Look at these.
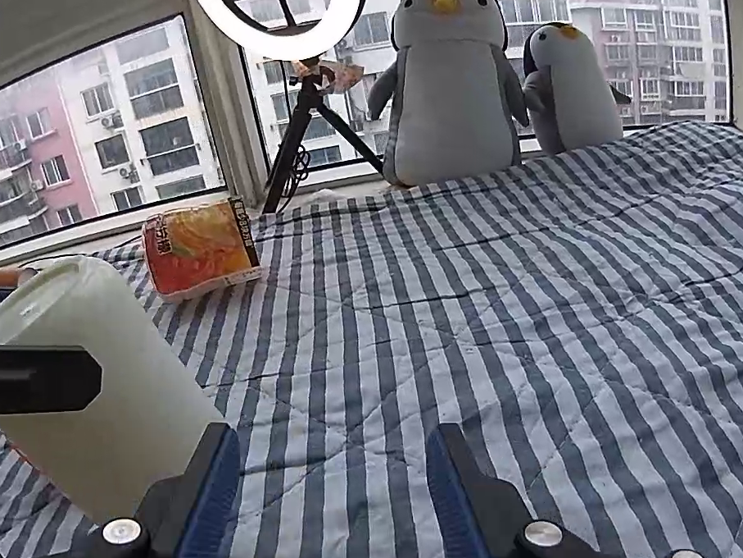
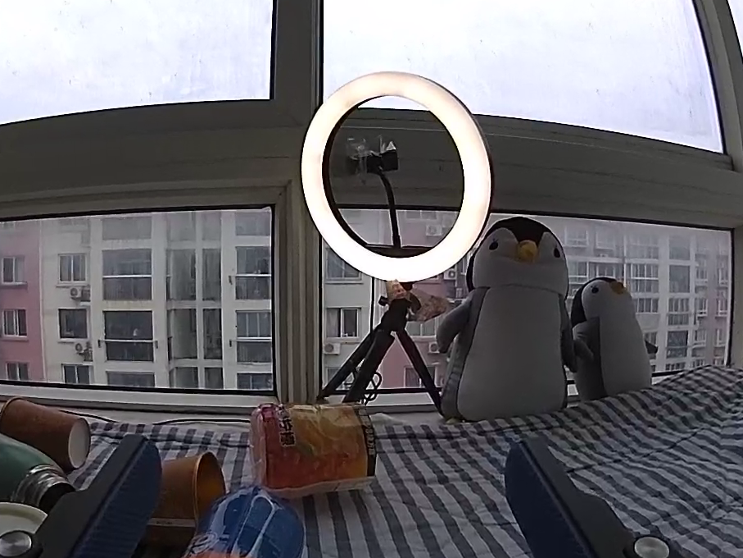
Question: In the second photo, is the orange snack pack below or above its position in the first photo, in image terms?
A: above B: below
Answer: B

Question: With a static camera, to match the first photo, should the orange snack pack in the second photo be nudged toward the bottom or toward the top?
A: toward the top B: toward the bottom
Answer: A

